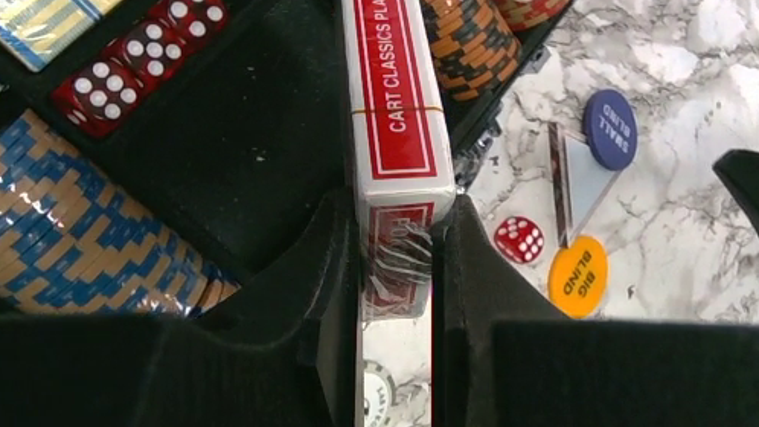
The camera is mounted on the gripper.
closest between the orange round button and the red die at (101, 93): The red die
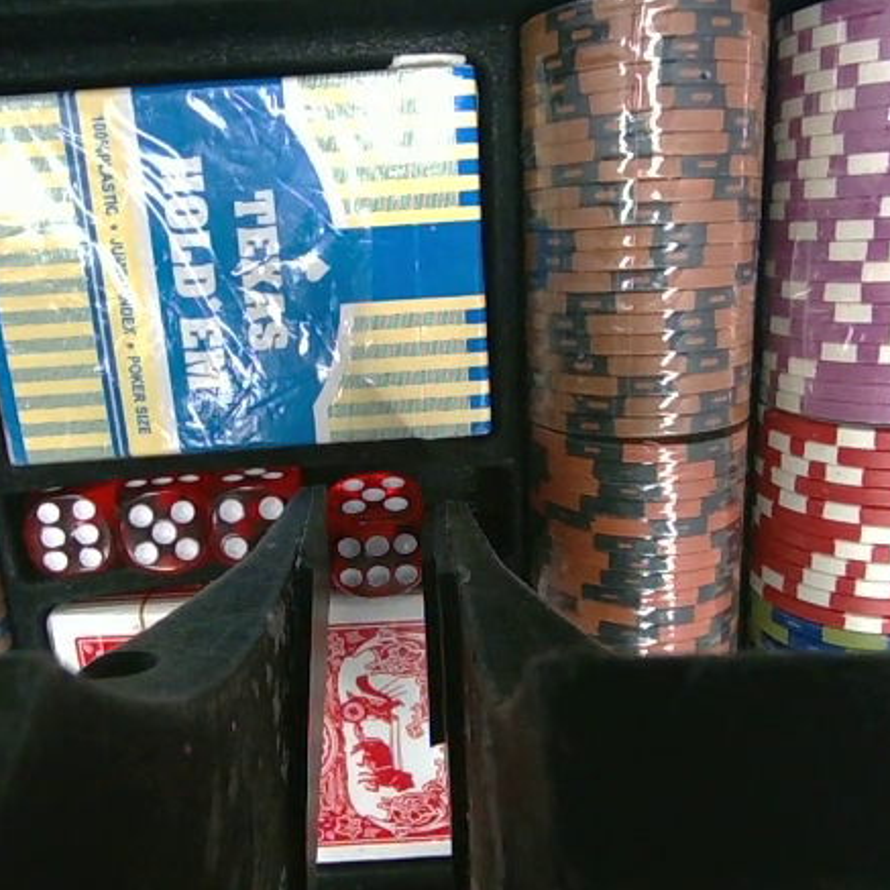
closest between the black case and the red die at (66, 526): The black case
